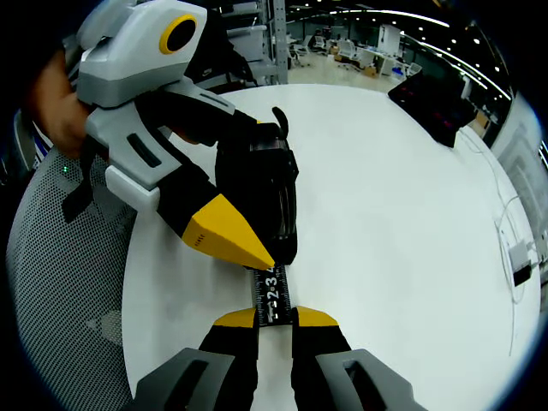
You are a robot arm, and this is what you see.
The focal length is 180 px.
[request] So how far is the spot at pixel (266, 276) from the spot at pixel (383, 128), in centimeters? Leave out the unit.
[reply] 30.4
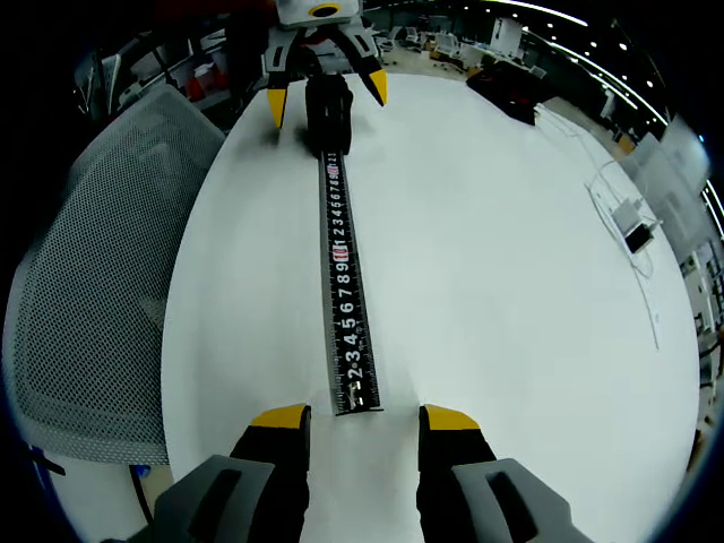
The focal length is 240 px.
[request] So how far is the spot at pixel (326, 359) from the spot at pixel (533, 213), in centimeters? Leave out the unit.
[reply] 23.8
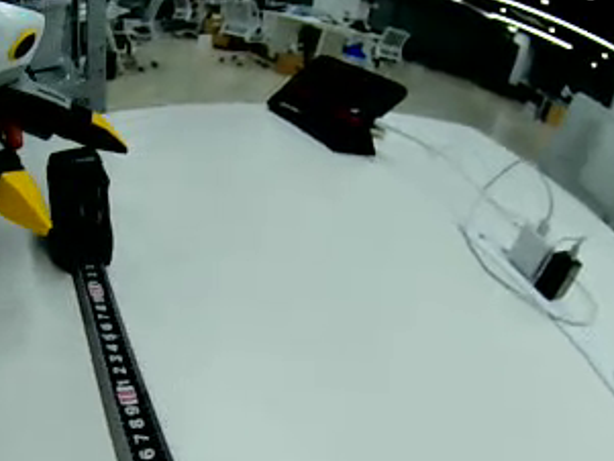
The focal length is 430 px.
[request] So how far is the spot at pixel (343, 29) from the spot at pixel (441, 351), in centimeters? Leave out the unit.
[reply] 440.8
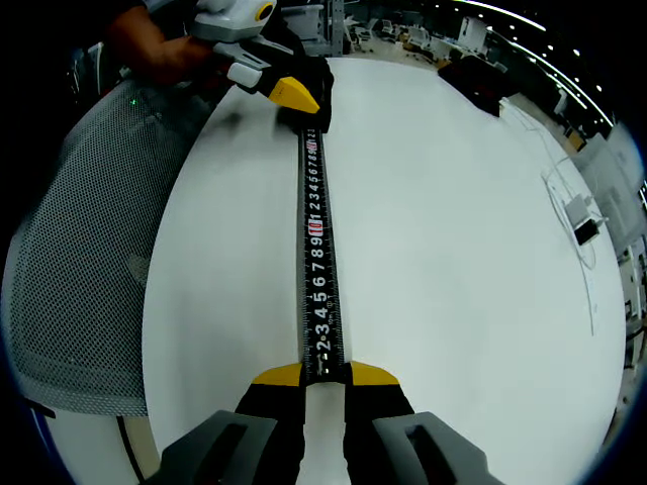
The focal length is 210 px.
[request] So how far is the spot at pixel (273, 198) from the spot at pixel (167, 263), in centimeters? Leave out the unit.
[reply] 11.2
